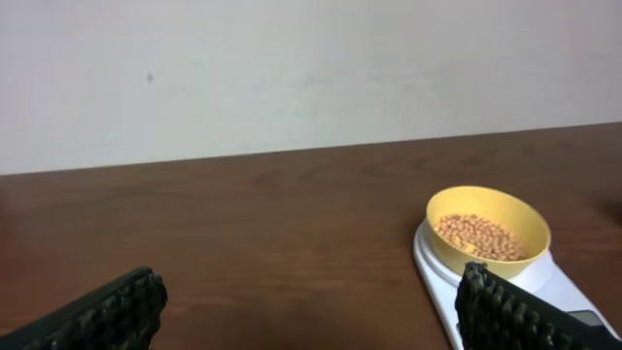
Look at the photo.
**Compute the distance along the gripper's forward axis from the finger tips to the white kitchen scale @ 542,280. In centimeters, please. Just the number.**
17.9

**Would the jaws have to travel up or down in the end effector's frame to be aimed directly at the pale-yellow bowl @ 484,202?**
down

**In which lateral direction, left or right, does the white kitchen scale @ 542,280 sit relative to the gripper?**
right

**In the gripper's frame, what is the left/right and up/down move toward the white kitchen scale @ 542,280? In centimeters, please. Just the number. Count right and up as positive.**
[24.4, -17.4]

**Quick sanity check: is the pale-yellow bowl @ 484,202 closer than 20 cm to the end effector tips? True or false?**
false

